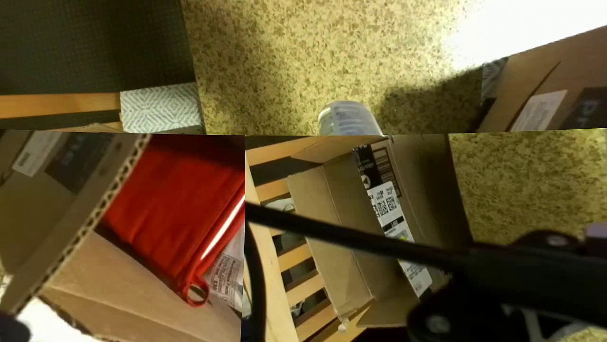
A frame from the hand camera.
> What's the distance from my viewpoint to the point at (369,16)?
16.4 inches
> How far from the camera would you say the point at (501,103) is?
13.9 inches
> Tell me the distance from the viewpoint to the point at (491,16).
15.6 inches
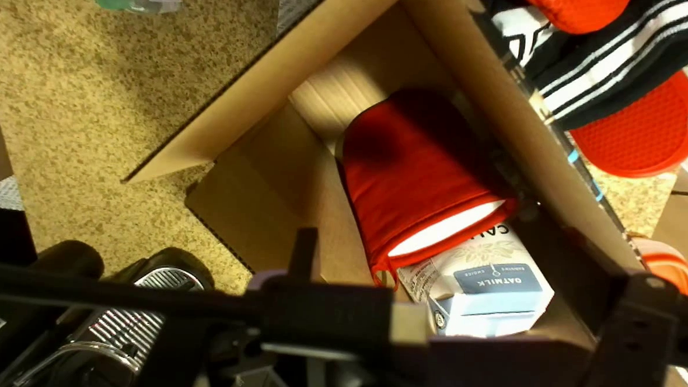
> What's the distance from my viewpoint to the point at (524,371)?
3.4 inches
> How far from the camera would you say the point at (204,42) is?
19.4 inches
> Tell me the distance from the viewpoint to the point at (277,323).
3.8 inches
